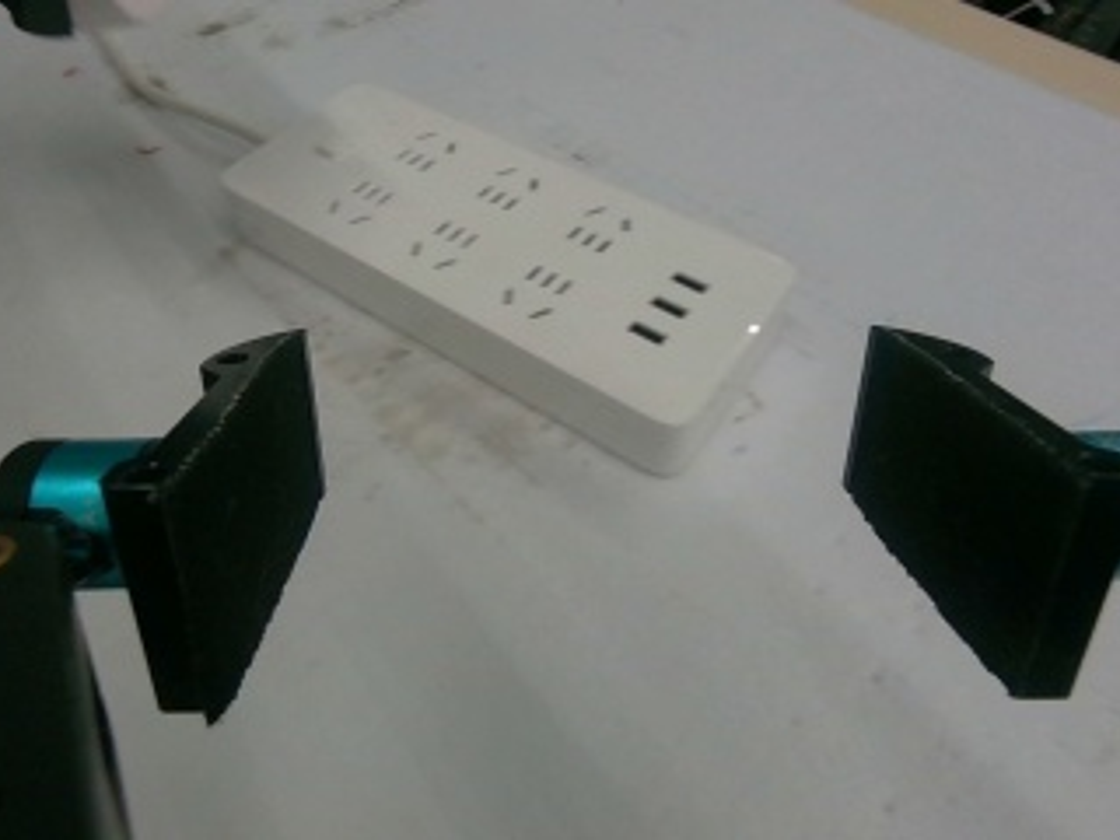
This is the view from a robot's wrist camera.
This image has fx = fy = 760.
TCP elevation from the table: 0.12 metres
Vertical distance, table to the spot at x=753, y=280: 0.03 metres
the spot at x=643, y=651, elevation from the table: 0.00 metres
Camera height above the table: 0.22 metres
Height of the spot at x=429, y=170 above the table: 0.03 metres
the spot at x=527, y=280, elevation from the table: 0.03 metres
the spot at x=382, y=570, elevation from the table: 0.00 metres
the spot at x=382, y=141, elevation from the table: 0.03 metres
